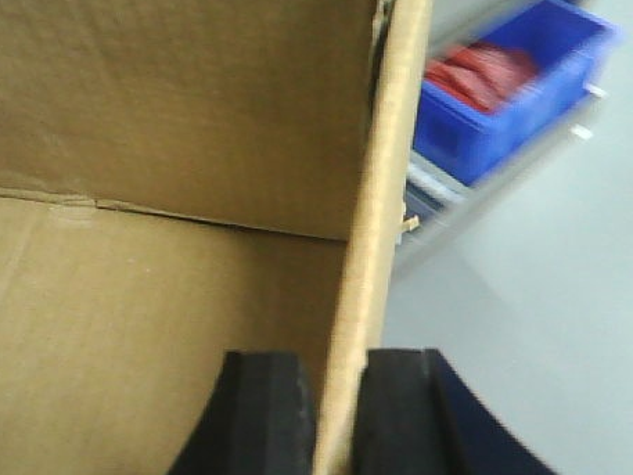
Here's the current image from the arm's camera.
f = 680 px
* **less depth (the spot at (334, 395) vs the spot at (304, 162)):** The spot at (334, 395).
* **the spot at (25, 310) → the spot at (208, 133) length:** 5.3 in.
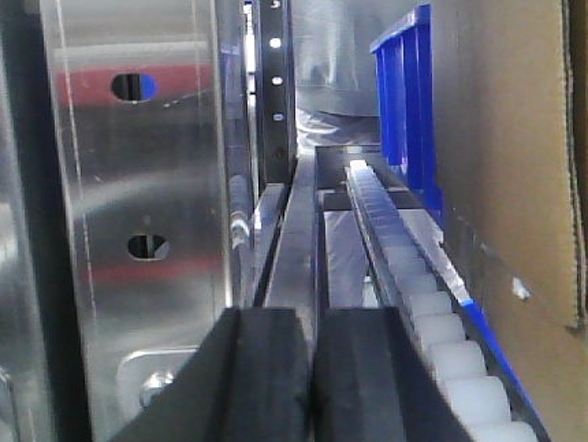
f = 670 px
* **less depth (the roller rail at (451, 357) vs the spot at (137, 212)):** The spot at (137, 212).
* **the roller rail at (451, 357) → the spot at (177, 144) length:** 7.4 in.
